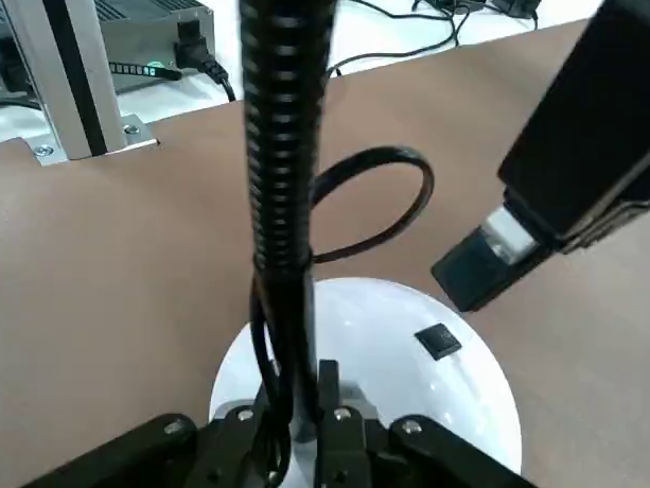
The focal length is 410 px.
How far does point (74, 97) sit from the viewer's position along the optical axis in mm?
250

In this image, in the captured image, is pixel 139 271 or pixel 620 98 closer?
pixel 620 98

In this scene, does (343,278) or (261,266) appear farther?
(343,278)

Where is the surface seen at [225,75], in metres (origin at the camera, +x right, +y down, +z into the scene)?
(-0.091, -0.154, 0.378)

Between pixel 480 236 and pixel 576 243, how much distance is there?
0.032 meters

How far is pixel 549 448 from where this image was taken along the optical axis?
19.7 centimetres

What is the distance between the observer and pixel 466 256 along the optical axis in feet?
0.508

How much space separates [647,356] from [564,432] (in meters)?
0.089

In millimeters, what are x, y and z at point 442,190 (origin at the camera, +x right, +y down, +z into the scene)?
(93, -43, 327)

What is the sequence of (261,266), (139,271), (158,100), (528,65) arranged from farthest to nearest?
(528,65) → (158,100) → (139,271) → (261,266)

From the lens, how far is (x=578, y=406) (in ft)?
0.703

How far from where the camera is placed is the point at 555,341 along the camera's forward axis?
0.242m

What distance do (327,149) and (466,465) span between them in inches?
11.20

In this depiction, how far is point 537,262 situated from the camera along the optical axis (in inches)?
5.38

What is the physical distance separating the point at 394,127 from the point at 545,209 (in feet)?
0.917

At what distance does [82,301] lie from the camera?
0.693 feet

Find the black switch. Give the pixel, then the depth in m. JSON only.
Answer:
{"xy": [439, 341], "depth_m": 0.203}

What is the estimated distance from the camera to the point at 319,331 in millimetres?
206
